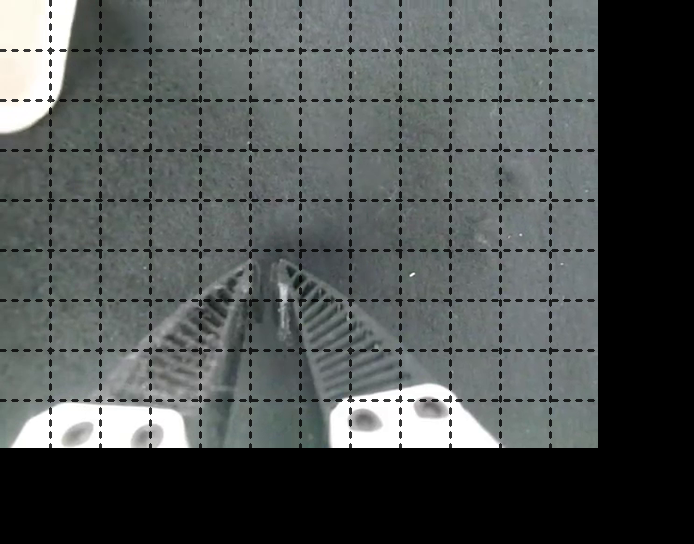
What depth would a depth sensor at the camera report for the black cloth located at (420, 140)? About 6.9 inches from the camera.
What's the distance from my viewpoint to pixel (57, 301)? Roughly 5.1 inches from the viewpoint.
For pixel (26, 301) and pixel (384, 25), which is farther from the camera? It would be pixel (384, 25).
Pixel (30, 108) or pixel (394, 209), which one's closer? Closer: pixel (30, 108)
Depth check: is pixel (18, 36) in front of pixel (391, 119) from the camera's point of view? Yes
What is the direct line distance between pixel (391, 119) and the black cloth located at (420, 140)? I'd say 0.6 inches.
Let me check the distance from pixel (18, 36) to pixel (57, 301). The distance is about 3.5 inches.
